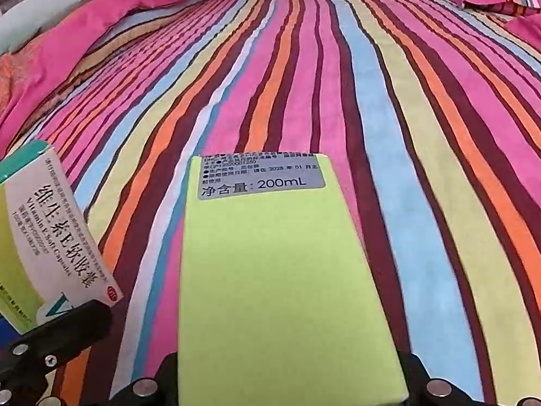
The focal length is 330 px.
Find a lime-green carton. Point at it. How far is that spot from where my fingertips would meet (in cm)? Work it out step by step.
Where the fingertips would meet: pixel (295, 330), depth ≈ 12.9 cm
Lime-green carton: pixel (282, 293), depth ≈ 7.8 cm
Forward = object depth - fingertip depth = 7.8 - 12.9 = -5.1 cm
Right of the fingertips ≈ -0.3 cm
Down from the fingertips ≈ -2.4 cm
Straight-line distance = sqrt(forward^2 + right^2 + down^2) = sqrt((-5.1)^2 + (-0.3)^2 + (-2.4)^2) = 5.6 cm
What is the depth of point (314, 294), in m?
0.078
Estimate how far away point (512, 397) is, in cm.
11.9
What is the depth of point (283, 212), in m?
0.094
